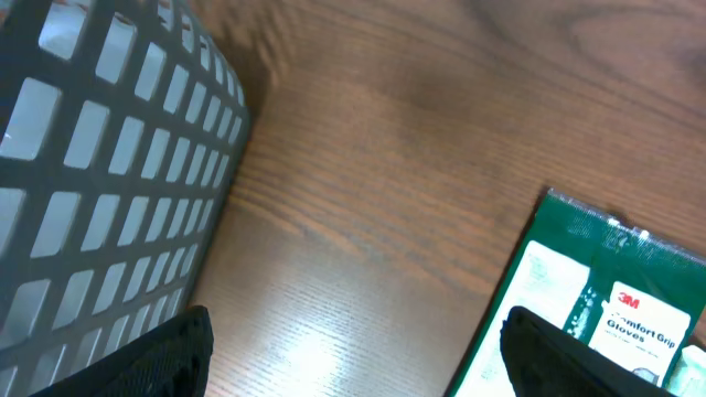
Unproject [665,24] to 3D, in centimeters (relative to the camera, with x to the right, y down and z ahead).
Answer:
(26.2, -14.8, 30.0)

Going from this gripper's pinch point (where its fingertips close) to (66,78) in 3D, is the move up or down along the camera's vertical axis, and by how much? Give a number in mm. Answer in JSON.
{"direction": "up", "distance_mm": 75}

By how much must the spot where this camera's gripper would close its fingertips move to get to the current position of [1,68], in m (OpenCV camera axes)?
(-0.101, -0.071, 0.007)

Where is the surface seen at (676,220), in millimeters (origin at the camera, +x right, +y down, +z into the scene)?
(263, 17, 291)

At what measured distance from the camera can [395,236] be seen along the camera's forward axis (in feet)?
1.021

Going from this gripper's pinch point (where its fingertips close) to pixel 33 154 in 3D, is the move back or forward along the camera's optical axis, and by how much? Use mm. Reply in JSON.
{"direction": "forward", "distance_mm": 23}

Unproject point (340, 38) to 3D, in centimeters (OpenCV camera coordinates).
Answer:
(-1.4, -14.7, 32.5)

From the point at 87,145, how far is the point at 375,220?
0.711 feet

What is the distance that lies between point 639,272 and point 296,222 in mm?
283

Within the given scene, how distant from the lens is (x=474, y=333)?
300 millimetres

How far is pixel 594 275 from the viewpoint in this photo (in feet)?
0.930

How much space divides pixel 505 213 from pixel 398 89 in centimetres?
14.2

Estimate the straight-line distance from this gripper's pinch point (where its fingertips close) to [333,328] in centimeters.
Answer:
23.1

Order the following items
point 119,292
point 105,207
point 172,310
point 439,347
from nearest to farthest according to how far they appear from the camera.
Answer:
point 105,207 → point 119,292 → point 172,310 → point 439,347

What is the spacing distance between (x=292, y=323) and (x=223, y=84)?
0.672ft

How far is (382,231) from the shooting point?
312 mm

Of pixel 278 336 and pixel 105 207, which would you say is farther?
pixel 278 336

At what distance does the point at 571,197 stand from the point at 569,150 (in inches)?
1.59

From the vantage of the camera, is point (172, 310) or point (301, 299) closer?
point (172, 310)

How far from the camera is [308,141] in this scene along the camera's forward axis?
323mm

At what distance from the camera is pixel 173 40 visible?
17.1 cm

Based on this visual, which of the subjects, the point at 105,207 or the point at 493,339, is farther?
the point at 493,339

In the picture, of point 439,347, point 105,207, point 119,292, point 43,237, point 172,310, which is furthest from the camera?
point 439,347

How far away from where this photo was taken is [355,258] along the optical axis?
31.3 centimetres

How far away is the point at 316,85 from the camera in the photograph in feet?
1.066

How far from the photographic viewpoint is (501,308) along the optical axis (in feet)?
0.952

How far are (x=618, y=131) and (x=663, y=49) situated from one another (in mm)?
80
